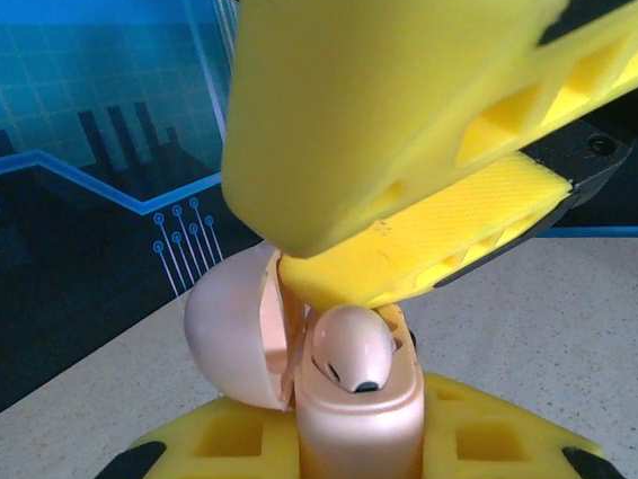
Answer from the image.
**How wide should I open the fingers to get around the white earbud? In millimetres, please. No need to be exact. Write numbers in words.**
Twelve millimetres

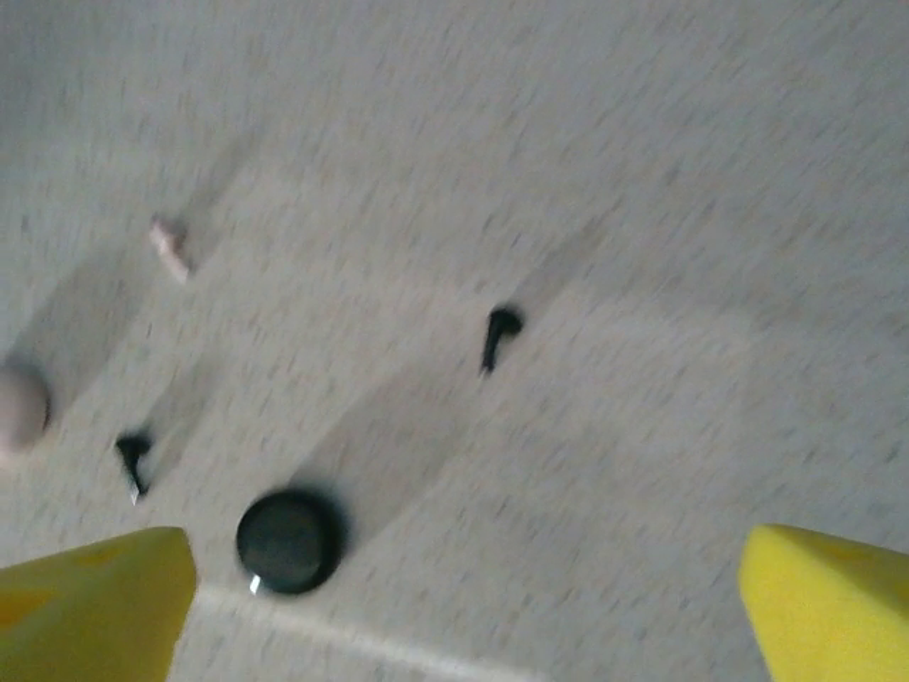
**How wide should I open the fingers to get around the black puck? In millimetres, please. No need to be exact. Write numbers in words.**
Forty-eight millimetres

